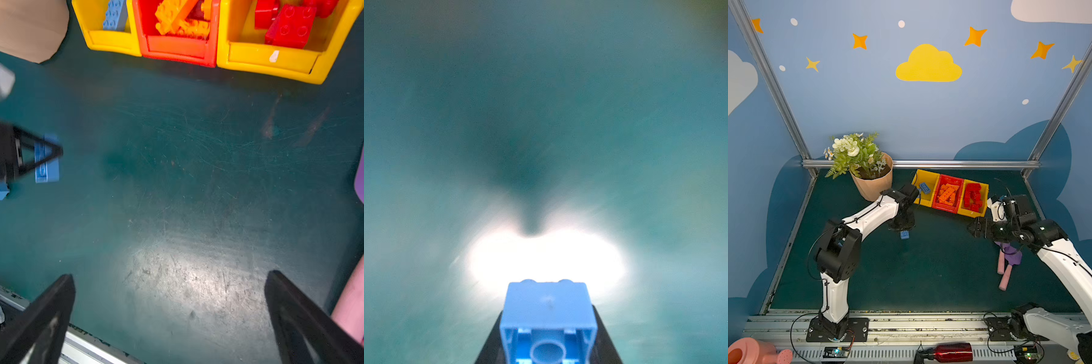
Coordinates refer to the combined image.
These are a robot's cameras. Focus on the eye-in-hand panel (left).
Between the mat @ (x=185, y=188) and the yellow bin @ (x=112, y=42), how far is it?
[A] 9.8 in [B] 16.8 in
A
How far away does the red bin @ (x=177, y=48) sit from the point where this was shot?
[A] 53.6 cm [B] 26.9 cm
B
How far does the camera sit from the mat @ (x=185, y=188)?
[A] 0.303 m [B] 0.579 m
A
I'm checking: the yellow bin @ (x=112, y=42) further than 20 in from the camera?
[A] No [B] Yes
A
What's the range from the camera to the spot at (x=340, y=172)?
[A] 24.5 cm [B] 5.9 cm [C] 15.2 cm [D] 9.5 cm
A
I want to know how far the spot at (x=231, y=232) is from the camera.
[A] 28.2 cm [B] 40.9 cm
A
